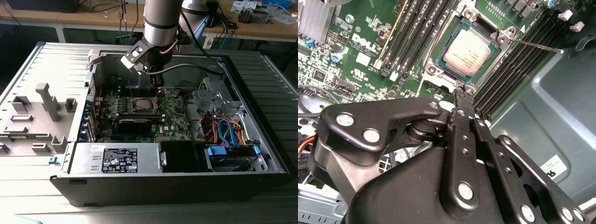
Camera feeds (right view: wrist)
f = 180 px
(1) How far from the camera would you say the cpu cover at pixel (499,38) is in inches? Roughly is fine. Say it as you would aloud.
Solution: eight inches
(2) Is the distance from the camera to the spot at (518,73) greater than the distance to the spot at (565,8)?
Solution: yes
(3) Which is more close to camera, the spot at (509,122) or the spot at (459,129)?
Solution: the spot at (459,129)
(4) the depth at the spot at (410,143) in inches? Roughly is fine. Say it as you would aloud.
Solution: four inches
(5) What's the camera depth reading for the spot at (507,159) in inches? Roughly is fine. Say it as you would aloud.
Solution: four inches
